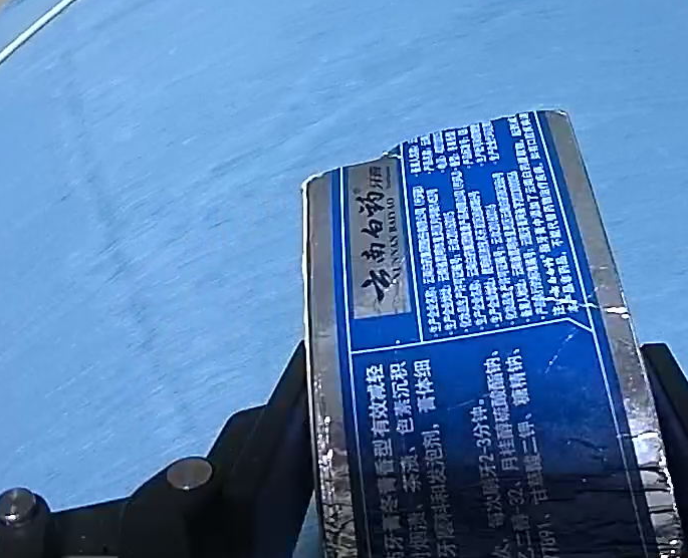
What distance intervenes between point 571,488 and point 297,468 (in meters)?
0.04

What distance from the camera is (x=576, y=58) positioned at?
302mm

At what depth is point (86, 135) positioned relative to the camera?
0.39 meters

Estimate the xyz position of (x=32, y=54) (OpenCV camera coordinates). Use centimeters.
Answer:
(-31.2, -19.9, 51.5)

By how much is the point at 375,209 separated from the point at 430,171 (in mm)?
12

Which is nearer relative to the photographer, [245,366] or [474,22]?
[245,366]

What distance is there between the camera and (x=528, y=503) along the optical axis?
3.11 inches

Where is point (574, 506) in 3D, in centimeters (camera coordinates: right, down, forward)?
(3.0, 3.2, 7.7)

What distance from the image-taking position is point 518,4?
345 millimetres

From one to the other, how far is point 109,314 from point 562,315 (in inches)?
9.97

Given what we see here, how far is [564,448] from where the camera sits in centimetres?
8.1

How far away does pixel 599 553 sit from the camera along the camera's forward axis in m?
0.07

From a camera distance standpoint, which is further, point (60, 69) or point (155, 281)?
point (60, 69)

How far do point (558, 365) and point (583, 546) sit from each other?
0.090 feet

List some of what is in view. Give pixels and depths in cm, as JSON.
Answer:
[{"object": "blue table", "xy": [159, 131], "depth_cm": 36.9}]

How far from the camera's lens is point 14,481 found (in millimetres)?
254

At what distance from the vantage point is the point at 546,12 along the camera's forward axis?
1.092 feet

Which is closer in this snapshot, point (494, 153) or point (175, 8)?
point (494, 153)
